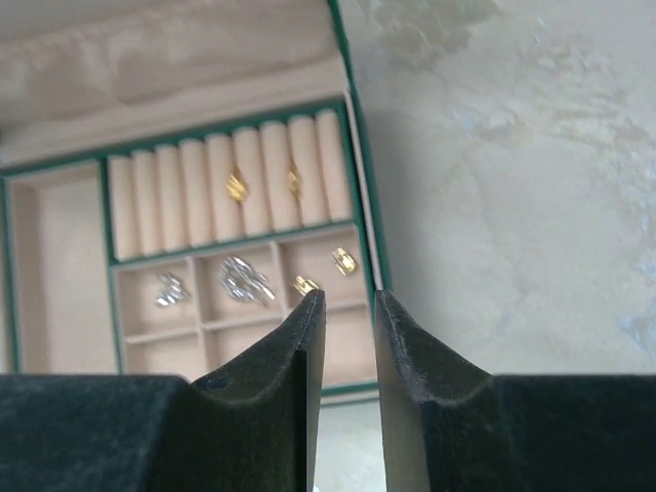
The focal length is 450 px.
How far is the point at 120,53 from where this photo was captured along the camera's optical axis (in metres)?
0.231

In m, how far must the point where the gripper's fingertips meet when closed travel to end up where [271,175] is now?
0.124

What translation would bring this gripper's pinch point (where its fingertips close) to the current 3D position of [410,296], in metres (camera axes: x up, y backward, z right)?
(-0.015, -0.135, 0.046)

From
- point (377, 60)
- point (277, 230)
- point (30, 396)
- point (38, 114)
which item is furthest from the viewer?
point (377, 60)

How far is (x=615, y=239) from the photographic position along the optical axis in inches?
10.41

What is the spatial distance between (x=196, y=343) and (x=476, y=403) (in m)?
0.242

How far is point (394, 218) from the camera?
0.291 m

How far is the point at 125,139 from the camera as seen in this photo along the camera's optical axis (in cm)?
26.6

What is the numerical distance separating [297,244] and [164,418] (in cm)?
21.9

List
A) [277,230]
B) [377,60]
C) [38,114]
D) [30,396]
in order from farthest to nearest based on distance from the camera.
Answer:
[377,60], [38,114], [277,230], [30,396]

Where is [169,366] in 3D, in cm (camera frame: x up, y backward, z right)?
(-7.0, -26.3, -9.2)

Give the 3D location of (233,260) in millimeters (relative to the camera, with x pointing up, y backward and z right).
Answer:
(-9, -260, -54)

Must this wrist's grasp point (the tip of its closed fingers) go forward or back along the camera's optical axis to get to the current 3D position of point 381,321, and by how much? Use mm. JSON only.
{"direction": "back", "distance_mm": 27}

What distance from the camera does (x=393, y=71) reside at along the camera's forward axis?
30.2cm

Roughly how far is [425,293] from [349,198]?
0.087 m

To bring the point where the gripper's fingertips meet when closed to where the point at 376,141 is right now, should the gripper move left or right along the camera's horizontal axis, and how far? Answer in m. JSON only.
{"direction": "right", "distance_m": 0.026}

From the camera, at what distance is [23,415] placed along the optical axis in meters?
0.033

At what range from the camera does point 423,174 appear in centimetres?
29.1

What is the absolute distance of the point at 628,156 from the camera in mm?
268

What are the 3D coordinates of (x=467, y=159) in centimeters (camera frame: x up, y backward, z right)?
(5.6, -28.6, 9.2)

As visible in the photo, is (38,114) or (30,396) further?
(38,114)

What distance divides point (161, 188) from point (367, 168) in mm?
120

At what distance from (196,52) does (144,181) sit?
0.080 m

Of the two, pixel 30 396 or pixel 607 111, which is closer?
pixel 30 396

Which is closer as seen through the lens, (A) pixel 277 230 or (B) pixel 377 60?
(A) pixel 277 230

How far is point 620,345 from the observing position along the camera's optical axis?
25.8cm

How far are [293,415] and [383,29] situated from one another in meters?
0.293
